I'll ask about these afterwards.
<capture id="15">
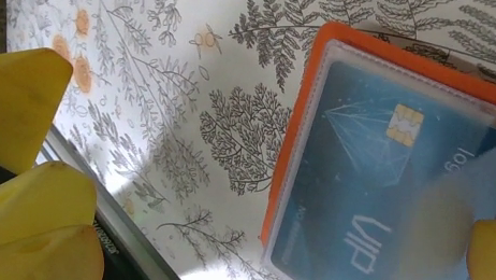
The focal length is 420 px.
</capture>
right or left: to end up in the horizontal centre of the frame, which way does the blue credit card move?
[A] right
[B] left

[B]

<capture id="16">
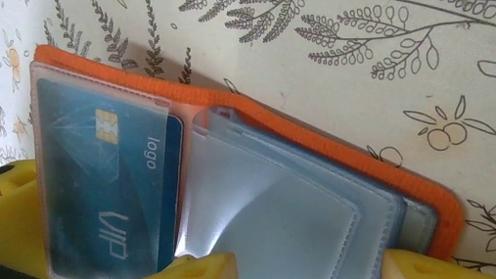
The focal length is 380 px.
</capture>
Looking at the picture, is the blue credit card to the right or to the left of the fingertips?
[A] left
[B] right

[A]

